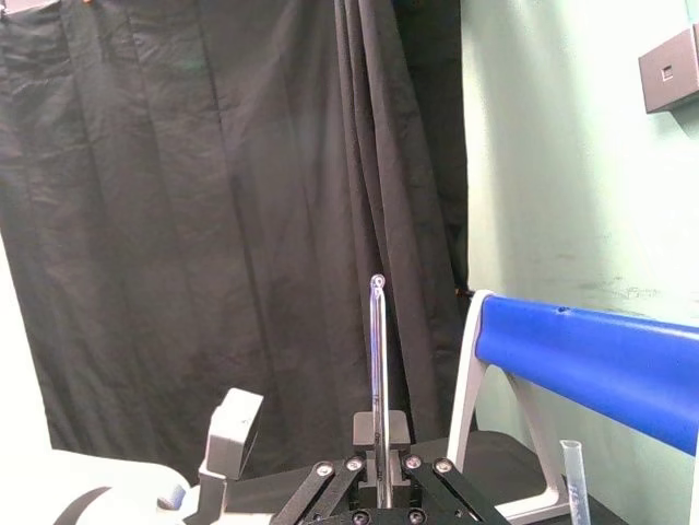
Camera distance of the point at (520, 111)?
=> 100 cm
What is the true 3D distance from the point at (226, 33) to the point at (520, 111)?
=> 80 cm
whether the point at (567, 197) is farther from the viewer than the point at (340, 385)
=> Nope
